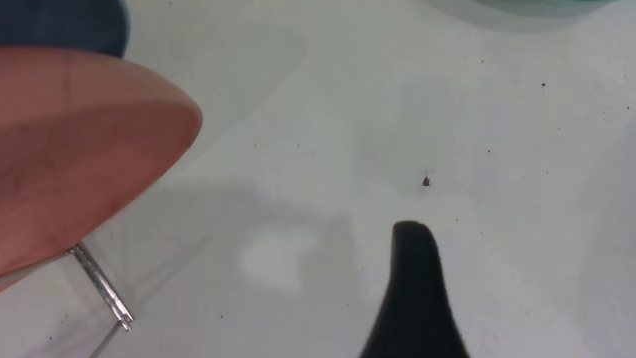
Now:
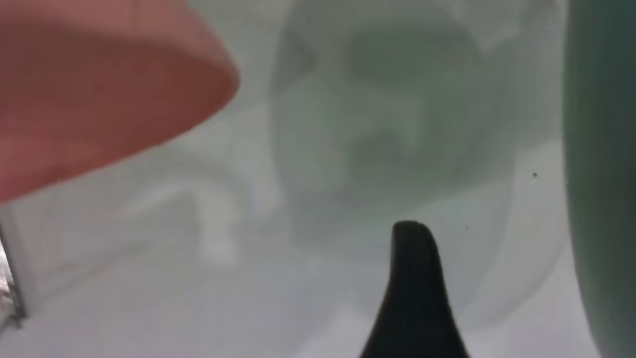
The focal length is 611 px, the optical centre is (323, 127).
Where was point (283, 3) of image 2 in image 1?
[266, 2]
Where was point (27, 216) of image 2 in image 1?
[109, 241]
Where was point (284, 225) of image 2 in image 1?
[321, 191]
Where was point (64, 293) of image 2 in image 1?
[156, 293]
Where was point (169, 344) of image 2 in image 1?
[252, 313]
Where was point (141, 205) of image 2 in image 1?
[196, 208]
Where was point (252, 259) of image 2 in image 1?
[302, 227]
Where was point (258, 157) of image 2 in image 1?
[282, 141]
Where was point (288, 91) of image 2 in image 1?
[292, 77]
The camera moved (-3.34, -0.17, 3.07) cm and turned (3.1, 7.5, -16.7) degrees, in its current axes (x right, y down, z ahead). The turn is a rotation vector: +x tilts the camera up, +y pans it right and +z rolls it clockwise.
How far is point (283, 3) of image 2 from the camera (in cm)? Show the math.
In image 1: (266, 2)
Lens distortion: small
With the camera's turn undone = (266, 2) rotated by (-3.1, -7.5, 16.7) degrees = (220, 11)
Shift in x = 220 - 283 = -63 px
Pixels from centre = 220 - 323 = -103 px
Depth = (focal length × move right - pixels from centre × move ahead) / shift = (611 × (-3.34) - (-103) × 3.07) / (-63) = (-2040.74 - (-316.21)) / (-63) = -1724.53 / (-63) = 27.4 cm
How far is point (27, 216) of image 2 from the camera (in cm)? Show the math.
In image 1: (109, 241)
Lens distortion: small
With the camera's turn undone = (109, 241) rotated by (-3.1, -7.5, 16.7) degrees = (-18, 200)
Shift in x = -18 - 27 = -45 px
Pixels from centre = -18 - 323 = -341 px
Depth = (focal length × move right - pixels from centre × move ahead) / shift = (611 × (-3.34) - (-341) × 3.07) / (-45) = (-2040.74 - (-1046.87)) / (-45) = -993.87 / (-45) = 22.1 cm
